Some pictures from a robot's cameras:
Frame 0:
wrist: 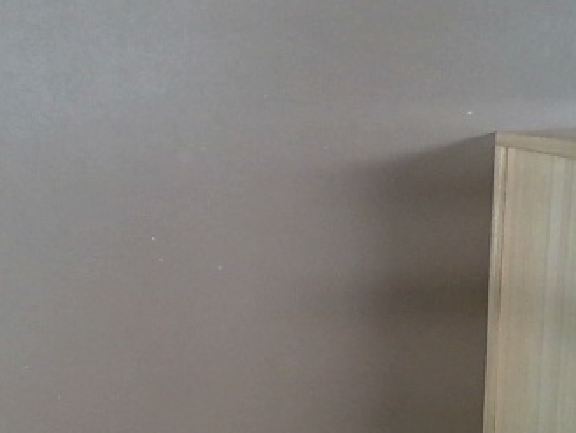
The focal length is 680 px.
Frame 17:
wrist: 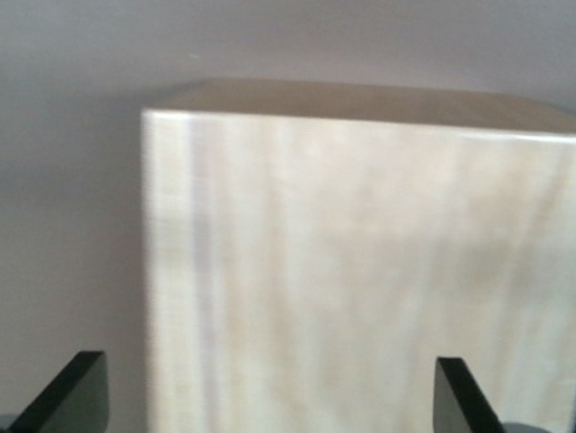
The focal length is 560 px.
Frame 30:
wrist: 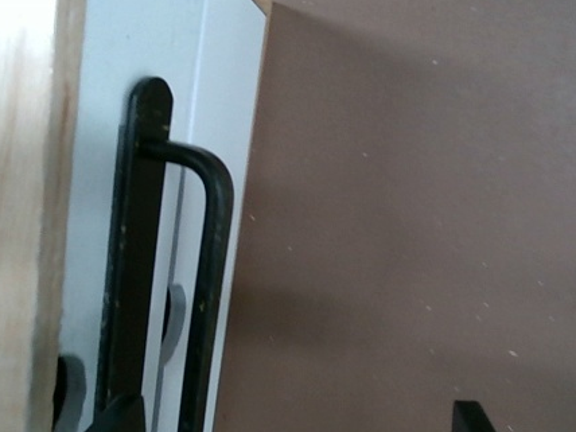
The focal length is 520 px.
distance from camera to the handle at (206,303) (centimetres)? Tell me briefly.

The camera is 18.6cm from the handle at (206,303).

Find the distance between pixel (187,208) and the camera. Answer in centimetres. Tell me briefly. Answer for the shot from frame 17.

Roughly 31.1cm from the viewpoint.

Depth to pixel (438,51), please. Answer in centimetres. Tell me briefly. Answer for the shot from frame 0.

61.0cm, roughly.

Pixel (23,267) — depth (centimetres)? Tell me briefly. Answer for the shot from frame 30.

Pixel (23,267) sits about 14.4cm away.

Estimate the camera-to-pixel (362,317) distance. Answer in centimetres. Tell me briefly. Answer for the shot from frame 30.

Pixel (362,317) sits about 34.4cm away.

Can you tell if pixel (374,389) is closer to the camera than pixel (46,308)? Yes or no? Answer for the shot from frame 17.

Yes

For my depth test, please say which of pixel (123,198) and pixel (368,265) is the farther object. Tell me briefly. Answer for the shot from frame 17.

Pixel (123,198) is farther.

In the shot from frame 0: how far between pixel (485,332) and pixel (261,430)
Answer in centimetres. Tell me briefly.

It comes to 23.6cm.

